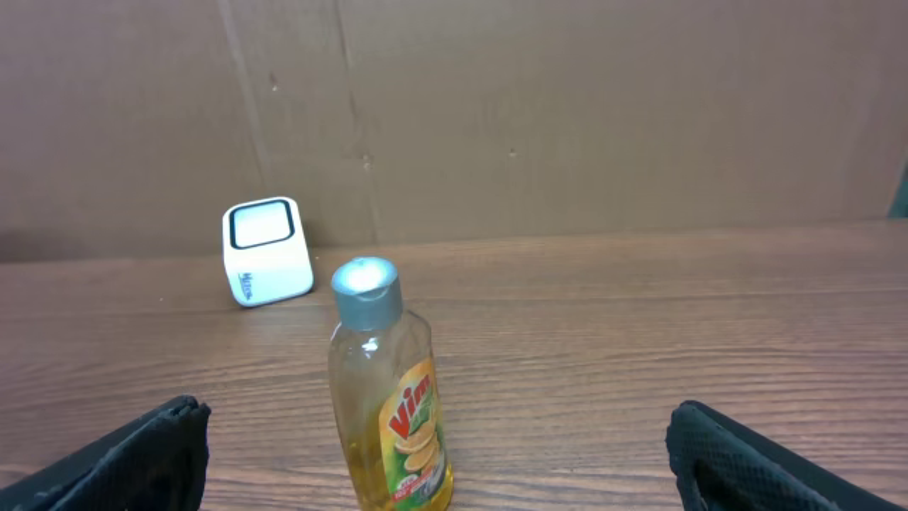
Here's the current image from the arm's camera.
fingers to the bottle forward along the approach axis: 9.9 cm
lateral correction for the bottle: left by 3.1 cm
